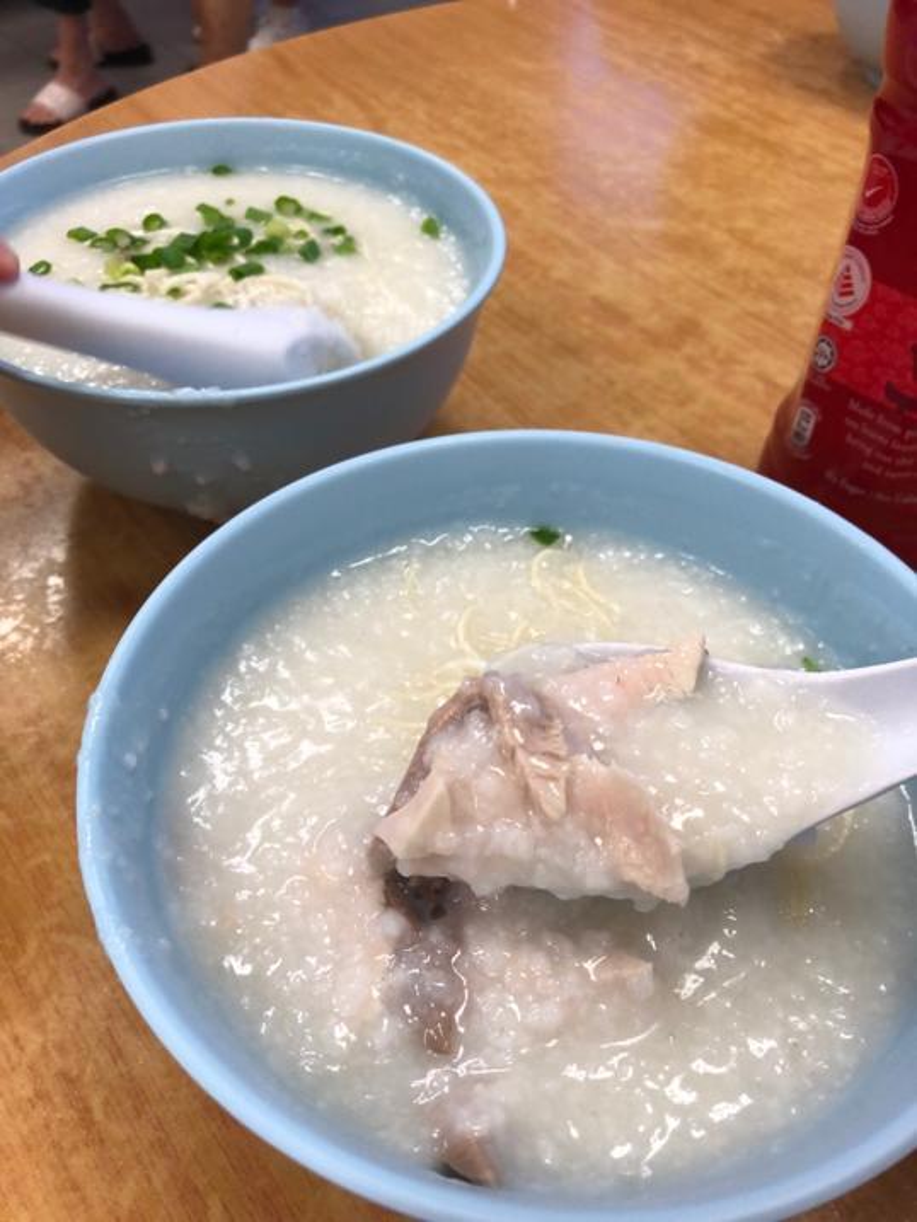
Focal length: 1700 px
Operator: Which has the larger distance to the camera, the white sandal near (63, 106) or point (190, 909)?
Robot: the white sandal near (63, 106)
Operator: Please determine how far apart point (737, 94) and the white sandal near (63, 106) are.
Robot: 1771 millimetres
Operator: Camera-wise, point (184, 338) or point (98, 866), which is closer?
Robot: point (98, 866)
